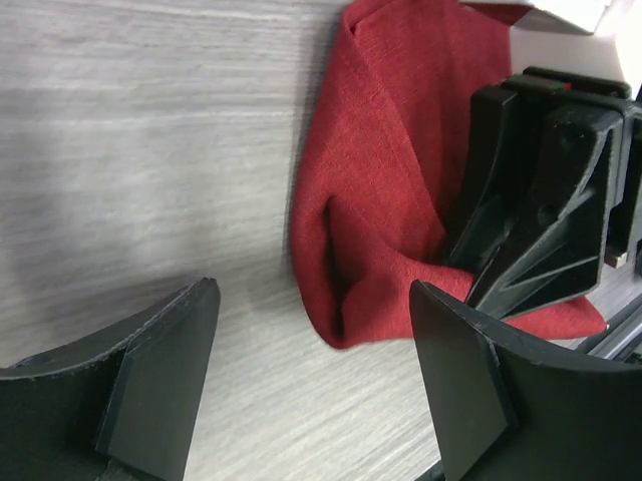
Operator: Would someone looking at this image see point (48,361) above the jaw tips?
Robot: No.
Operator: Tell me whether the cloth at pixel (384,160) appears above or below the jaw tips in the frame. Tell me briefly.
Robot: The cloth at pixel (384,160) appears above the jaw tips in the frame.
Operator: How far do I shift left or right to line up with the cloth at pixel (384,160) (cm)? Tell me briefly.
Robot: Should be 3.5 cm right.
